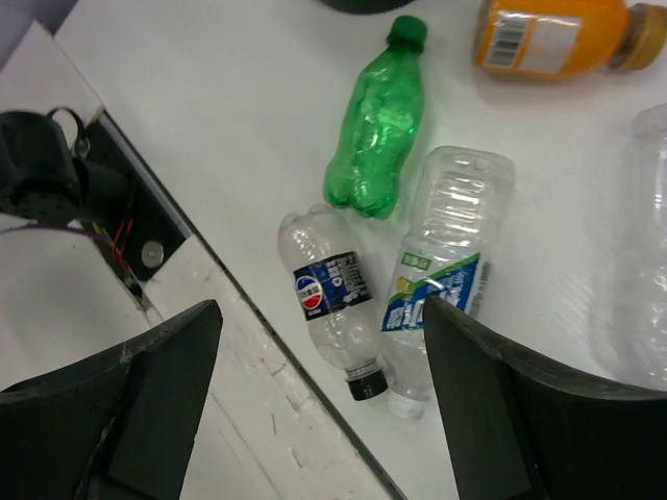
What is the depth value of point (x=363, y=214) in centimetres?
Maybe 32.1 centimetres.

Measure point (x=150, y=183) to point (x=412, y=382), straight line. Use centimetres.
Roughly 34.1 centimetres in a straight line.

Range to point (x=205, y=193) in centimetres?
Its depth is about 42.0 centimetres.

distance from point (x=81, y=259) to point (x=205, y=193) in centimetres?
19.5 centimetres

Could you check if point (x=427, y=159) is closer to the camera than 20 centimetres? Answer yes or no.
no

